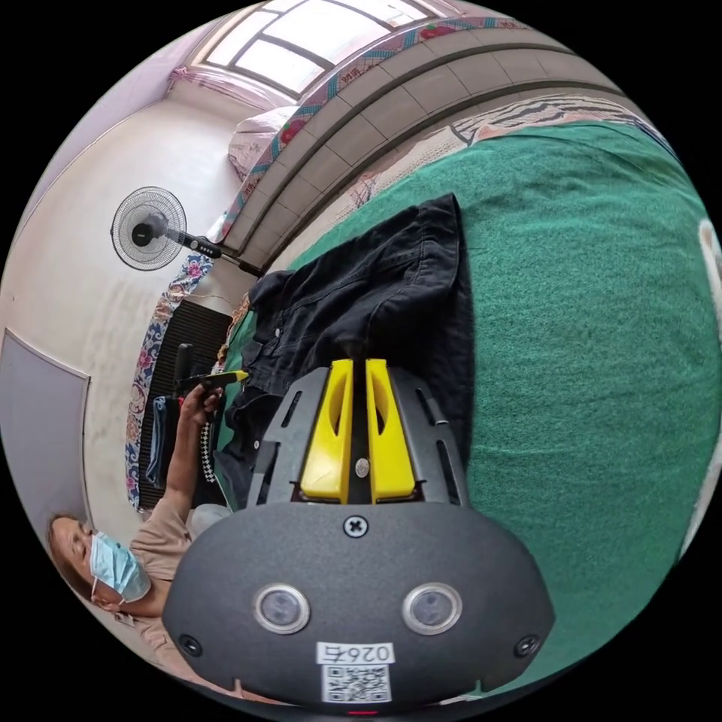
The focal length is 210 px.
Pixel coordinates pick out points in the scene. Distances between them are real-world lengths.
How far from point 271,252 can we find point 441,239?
4.640 feet

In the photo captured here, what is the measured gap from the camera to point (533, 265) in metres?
0.122

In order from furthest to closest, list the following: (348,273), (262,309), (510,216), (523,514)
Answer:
(262,309), (348,273), (510,216), (523,514)

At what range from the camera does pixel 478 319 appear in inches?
5.87

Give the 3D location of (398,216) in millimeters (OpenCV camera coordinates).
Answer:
(46, -185, 219)

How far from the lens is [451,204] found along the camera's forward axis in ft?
0.553

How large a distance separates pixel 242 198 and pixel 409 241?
120.3 cm

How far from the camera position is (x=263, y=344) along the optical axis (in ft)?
1.575

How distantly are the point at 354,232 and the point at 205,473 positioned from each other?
930 mm

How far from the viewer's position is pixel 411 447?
72 mm

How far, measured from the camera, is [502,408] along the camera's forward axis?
0.400 feet

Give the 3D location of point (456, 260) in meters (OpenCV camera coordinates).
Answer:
(0.085, -0.094, 0.163)

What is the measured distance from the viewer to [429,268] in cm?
18.0

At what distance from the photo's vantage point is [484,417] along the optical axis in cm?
13.0

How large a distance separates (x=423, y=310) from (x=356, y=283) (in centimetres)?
12.7

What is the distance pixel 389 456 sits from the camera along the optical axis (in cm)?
7.0

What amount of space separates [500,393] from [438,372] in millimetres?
48

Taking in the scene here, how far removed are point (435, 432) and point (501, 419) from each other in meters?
0.080

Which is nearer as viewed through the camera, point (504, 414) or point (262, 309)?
point (504, 414)

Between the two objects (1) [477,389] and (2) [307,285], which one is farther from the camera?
(2) [307,285]

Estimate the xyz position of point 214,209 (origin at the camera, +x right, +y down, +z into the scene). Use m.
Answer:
(-1.210, -1.299, 1.204)

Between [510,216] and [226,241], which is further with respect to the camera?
[226,241]

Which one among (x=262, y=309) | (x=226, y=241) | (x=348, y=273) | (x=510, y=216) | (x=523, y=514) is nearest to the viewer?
(x=523, y=514)
